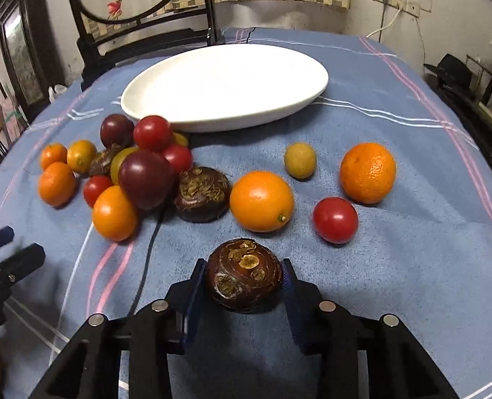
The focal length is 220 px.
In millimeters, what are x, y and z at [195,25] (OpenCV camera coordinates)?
(-258, -900, 848)

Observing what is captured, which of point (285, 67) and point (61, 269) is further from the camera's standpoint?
point (285, 67)

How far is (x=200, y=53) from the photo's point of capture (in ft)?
1.004

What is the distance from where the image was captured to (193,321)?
0.076m

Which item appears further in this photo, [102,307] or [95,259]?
[95,259]

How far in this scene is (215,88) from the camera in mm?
259

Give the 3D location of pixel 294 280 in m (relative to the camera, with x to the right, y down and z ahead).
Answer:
(0.023, 0.038, 0.097)

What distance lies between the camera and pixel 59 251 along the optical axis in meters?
0.138

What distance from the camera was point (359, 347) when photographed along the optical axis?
0.062 metres

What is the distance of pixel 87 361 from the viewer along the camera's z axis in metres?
0.040

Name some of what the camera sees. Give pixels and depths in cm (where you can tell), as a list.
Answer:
- tomato [335, 219]: 11.8 cm
- black cord [149, 252]
- small green fruit [300, 160]: 15.4 cm
- dark brown water chestnut [243, 280]
- blue cloth [403, 251]: 12.0 cm
- white oval plate [225, 73]: 28.7 cm

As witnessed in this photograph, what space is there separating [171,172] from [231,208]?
0.150 feet

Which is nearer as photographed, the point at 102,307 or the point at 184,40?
the point at 102,307

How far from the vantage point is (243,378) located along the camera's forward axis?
87 mm

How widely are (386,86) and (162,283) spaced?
0.393 metres

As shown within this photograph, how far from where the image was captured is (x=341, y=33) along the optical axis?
78.5 centimetres

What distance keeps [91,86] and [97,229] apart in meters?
0.472

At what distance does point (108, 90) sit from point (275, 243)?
0.427 meters
